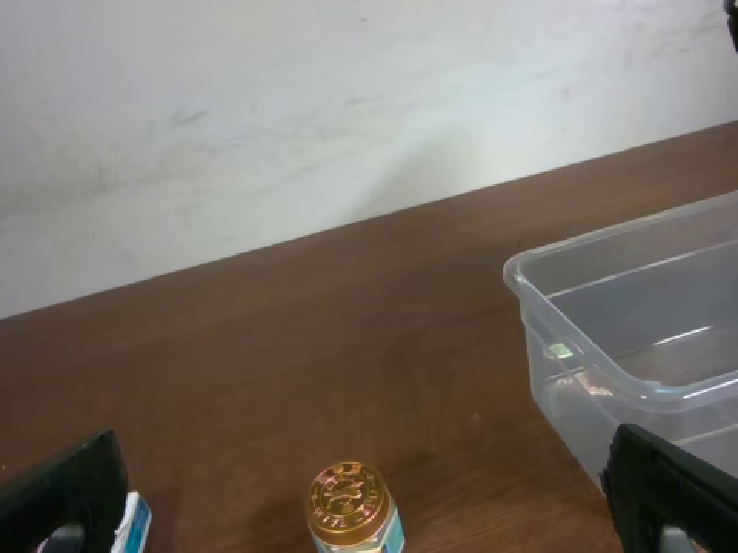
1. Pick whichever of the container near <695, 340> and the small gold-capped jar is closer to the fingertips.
The small gold-capped jar
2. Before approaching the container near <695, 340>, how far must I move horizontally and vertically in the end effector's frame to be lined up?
Right 22.5 cm, down 11.8 cm
